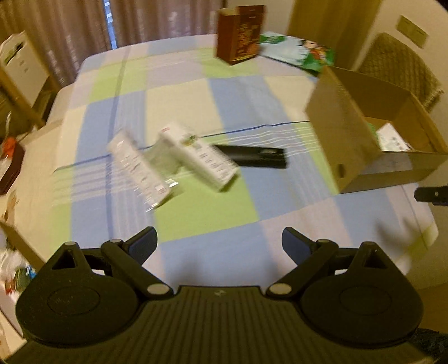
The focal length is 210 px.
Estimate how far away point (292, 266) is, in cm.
26.1
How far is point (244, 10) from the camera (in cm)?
35.6
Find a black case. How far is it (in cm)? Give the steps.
Position in the image: (252, 155)
Edge pixels: (249, 167), (250, 146)
Span in pixels = √((250 − 249)² + (167 − 146)²) = 21 px
Physical span ≈ 3.5 cm
Distance = focal length × physical span ÷ span in pixels = 210 × 3.5 ÷ 21 = 35.0 cm
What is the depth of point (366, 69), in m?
0.715
